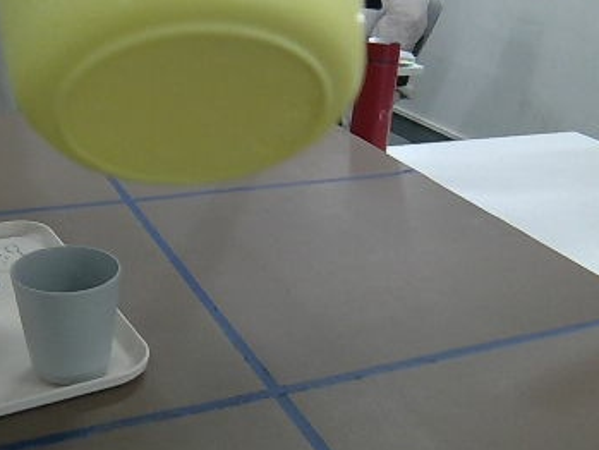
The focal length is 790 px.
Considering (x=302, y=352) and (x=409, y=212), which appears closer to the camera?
(x=302, y=352)

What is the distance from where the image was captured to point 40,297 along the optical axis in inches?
20.79

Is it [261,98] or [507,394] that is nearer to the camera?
[261,98]

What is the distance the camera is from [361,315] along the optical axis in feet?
2.32

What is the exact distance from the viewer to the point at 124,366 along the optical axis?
0.60 metres

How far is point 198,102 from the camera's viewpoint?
164 millimetres

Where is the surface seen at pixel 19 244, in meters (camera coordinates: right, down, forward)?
(-0.279, 0.019, 0.779)

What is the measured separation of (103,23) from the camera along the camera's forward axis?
0.14 m

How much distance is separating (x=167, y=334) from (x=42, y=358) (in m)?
0.12

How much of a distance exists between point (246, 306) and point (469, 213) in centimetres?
36.6

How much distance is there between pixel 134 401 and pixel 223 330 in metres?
0.12

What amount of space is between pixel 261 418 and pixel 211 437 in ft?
0.14

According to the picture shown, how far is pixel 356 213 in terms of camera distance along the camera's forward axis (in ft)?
3.05

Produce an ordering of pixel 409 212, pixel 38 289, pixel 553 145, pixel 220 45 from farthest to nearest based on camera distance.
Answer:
pixel 553 145 → pixel 409 212 → pixel 38 289 → pixel 220 45

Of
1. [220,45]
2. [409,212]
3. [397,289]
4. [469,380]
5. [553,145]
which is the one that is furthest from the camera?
[553,145]

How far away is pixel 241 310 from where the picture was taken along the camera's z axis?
0.70 meters

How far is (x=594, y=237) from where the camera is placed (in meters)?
1.20

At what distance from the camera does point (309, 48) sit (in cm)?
15.5

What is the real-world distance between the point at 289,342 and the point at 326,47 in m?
0.52

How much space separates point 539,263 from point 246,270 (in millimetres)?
311

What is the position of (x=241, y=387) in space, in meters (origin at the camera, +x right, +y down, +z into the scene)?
(-0.044, 0.122, 0.588)

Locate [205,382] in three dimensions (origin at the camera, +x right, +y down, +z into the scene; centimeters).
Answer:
(-7.2, 11.9, 59.2)

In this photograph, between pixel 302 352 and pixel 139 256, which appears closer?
pixel 302 352
